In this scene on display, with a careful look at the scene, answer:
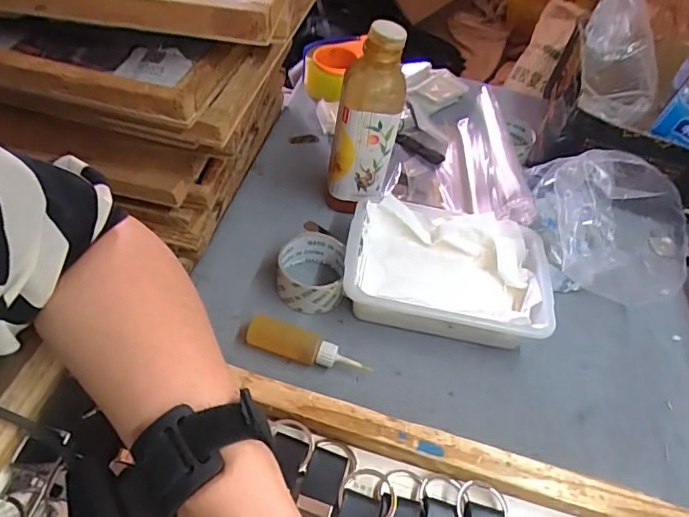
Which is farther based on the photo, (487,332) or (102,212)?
(487,332)

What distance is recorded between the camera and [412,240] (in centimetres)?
63.6

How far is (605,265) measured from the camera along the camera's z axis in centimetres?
64.3

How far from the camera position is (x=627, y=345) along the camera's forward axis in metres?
0.62

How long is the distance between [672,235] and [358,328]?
0.54 meters

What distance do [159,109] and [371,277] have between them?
29.9 centimetres

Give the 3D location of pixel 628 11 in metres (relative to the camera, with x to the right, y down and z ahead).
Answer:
(0.468, -0.407, 0.832)

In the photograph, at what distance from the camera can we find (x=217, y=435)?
0.707ft

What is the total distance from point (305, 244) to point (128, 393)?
39.5 centimetres

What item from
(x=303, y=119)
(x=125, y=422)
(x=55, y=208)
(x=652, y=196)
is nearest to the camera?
(x=125, y=422)

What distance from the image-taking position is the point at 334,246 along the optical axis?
0.61m

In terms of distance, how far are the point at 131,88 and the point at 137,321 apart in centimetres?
24.9

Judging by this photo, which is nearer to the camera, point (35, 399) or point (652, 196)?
point (35, 399)

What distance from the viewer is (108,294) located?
255mm

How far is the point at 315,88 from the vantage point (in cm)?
90.6

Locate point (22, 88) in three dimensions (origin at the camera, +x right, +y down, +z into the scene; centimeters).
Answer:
(-27.4, -14.5, 42.8)

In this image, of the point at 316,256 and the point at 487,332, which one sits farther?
the point at 316,256

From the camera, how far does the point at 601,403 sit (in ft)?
1.87

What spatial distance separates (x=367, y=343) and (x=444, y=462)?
11.17 inches

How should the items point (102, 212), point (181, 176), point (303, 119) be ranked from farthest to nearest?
point (303, 119)
point (181, 176)
point (102, 212)

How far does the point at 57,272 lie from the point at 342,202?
18.56 inches

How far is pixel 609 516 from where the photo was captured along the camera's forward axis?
28.5 cm

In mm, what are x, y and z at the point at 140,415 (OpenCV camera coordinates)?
(-91, 70, 226)
